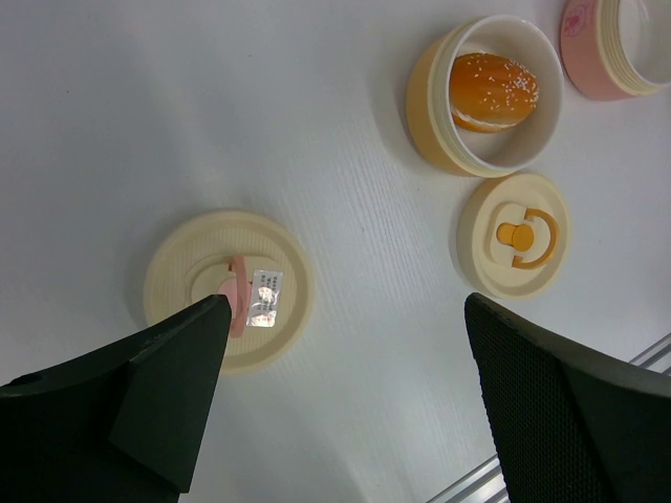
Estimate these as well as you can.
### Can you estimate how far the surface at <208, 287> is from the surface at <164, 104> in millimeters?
The straight-line distance between the surface at <164, 104> and the surface at <208, 287> is 121 mm.

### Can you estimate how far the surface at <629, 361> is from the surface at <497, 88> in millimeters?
The straight-line distance between the surface at <497, 88> and the surface at <629, 361> is 373 mm.

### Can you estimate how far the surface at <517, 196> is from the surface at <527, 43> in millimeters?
The straight-line distance between the surface at <527, 43> and the surface at <517, 196> is 121 mm.

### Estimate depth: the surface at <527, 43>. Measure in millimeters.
Measured from the camera, the surface at <527, 43> is 307 mm away.

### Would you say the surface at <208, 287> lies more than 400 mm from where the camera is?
no

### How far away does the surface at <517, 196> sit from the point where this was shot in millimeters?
The surface at <517, 196> lies at roughly 357 mm from the camera.

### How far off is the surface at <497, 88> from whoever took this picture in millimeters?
Relative to the camera, the surface at <497, 88> sits at a depth of 284 mm.

